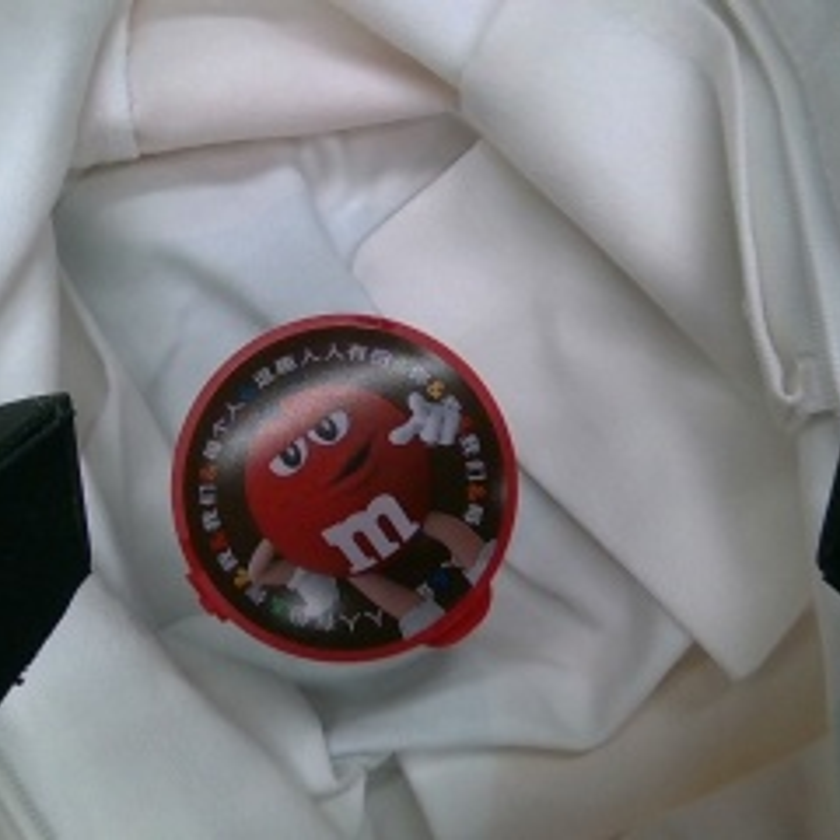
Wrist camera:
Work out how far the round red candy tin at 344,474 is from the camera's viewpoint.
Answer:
approx. 13.7 cm
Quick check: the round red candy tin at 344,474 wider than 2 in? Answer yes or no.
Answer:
yes
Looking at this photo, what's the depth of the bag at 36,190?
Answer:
approx. 17.6 cm
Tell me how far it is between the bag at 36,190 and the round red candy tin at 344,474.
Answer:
approx. 10.5 cm
